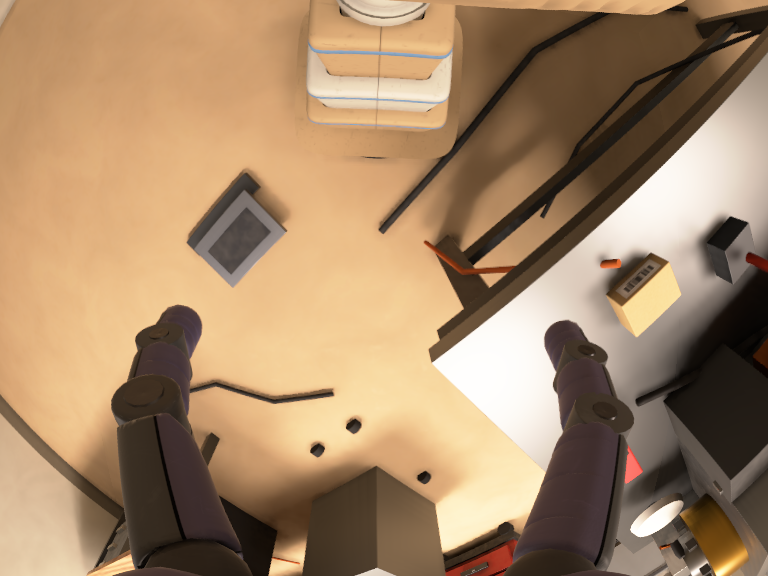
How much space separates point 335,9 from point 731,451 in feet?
3.491

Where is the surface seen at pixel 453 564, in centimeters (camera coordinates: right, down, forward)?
(48.4, 192.4, 210.3)

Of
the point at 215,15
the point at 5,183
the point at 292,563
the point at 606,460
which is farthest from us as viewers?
the point at 292,563

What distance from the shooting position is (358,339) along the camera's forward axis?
1559 mm

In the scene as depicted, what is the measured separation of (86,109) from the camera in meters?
1.144

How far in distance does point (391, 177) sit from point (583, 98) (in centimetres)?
83.4

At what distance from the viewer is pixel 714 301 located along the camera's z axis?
2.117ft

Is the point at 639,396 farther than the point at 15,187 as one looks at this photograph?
No

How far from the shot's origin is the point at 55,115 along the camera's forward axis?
1.132m

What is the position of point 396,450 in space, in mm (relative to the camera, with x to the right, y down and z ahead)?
(64, 831, 1806)

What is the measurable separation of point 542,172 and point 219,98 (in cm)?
125.3

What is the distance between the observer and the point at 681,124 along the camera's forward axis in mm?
595

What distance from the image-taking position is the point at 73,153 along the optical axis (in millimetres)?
1210

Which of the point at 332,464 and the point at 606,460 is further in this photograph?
the point at 332,464

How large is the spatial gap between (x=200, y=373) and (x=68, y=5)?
6.318 ft

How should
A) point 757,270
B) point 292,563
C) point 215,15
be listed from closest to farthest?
point 757,270, point 215,15, point 292,563

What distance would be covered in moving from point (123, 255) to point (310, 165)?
3.103ft

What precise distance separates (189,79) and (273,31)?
36.8 centimetres

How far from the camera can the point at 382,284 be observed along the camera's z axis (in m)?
1.471

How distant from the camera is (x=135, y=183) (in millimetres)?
1284

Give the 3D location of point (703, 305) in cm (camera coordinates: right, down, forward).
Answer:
(73.4, 4.0, 64.8)

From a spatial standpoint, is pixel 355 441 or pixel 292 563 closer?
pixel 355 441

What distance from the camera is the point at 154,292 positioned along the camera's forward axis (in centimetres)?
146.3
